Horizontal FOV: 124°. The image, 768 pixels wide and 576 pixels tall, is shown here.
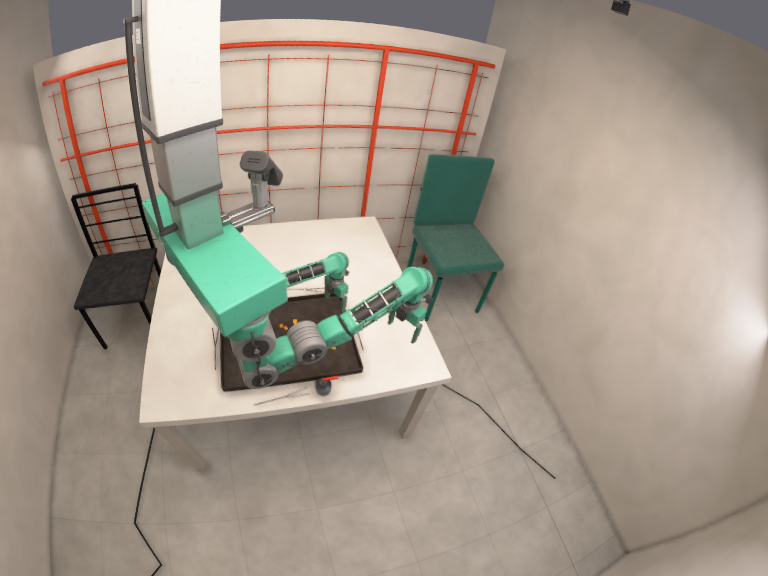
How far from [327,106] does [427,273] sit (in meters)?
1.59

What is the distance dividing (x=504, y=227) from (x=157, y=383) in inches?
102.67

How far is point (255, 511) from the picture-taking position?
1.60 m

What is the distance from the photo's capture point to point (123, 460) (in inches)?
62.66

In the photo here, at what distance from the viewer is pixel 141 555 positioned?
1.23m

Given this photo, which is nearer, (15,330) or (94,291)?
(15,330)

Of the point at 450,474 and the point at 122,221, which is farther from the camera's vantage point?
the point at 122,221

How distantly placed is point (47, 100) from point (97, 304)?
1411mm

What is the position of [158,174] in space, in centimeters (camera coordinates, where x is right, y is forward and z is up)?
(-53.9, 70.1, 27.1)

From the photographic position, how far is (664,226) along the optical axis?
4.581 feet

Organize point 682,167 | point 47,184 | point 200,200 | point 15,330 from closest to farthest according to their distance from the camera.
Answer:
point 200,200
point 682,167
point 15,330
point 47,184

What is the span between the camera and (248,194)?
2345 millimetres

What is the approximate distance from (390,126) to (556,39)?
4.373 ft

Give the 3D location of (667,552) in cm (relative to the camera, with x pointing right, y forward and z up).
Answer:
(152.9, 108.8, -142.6)

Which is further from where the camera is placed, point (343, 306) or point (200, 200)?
point (343, 306)

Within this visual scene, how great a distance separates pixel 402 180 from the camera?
2.65 meters

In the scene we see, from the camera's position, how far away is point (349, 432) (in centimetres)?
205.3

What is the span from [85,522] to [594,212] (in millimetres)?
3596

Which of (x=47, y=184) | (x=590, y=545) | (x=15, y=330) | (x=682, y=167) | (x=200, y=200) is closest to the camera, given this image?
(x=200, y=200)

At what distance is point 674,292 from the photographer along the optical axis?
54.28 inches

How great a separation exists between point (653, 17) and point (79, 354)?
4319mm

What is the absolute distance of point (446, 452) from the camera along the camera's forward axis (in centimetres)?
203.3

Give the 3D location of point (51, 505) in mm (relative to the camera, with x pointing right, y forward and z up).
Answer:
(-2066, 1201, -1352)
